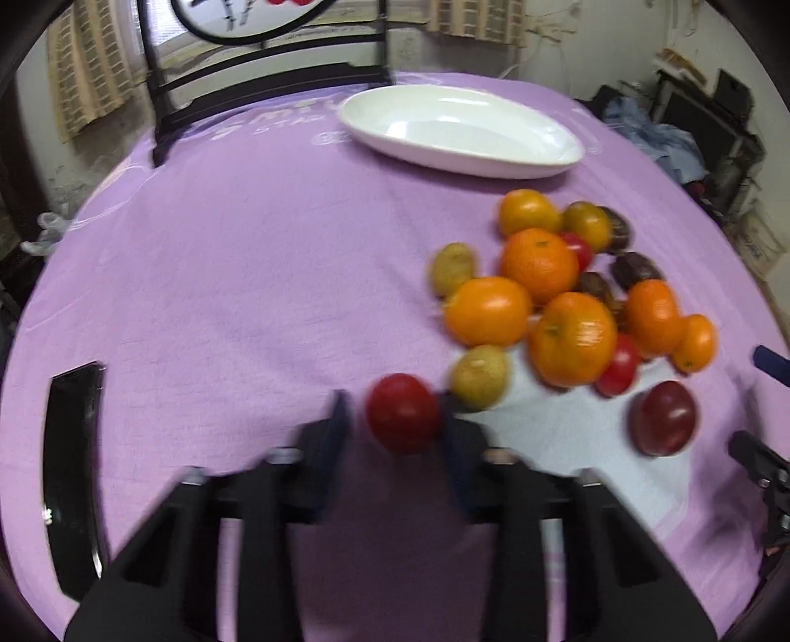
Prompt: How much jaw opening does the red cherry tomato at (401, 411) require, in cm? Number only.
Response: 3

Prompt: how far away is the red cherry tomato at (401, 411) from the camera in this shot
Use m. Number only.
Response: 0.10

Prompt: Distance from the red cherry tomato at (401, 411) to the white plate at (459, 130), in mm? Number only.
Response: 316

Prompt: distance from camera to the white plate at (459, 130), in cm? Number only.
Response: 28

